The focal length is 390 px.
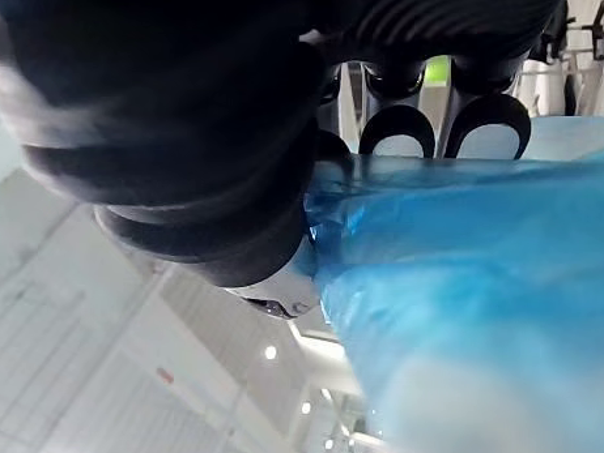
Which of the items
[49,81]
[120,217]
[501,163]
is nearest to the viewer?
[49,81]

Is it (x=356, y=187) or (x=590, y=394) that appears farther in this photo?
(x=356, y=187)

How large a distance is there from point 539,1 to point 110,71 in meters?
0.079

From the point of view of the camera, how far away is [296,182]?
0.253ft

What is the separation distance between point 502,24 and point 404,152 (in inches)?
1.76

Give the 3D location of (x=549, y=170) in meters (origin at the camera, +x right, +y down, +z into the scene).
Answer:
(0.061, -0.014, 0.095)

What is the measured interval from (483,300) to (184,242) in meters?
0.066

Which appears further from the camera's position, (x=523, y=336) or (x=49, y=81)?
(x=523, y=336)

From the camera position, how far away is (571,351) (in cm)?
7.9

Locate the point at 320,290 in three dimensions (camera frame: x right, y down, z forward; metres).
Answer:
(0.005, 0.018, 0.110)

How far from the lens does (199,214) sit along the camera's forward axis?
7.1 centimetres

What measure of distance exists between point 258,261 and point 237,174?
32 millimetres

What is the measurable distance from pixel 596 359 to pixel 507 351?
1.7cm

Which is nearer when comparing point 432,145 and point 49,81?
point 49,81

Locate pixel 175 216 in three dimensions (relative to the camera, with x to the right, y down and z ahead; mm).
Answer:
(-22, -2, 71)

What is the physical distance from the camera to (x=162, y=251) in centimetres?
7.8

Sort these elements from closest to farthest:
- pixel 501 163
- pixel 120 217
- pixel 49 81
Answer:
pixel 49 81 < pixel 120 217 < pixel 501 163

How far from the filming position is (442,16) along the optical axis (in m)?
0.078

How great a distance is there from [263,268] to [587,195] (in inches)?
2.96

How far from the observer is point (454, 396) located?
89 millimetres

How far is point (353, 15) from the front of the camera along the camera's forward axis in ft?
0.217

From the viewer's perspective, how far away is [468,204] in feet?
0.301

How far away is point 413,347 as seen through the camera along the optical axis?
0.302ft
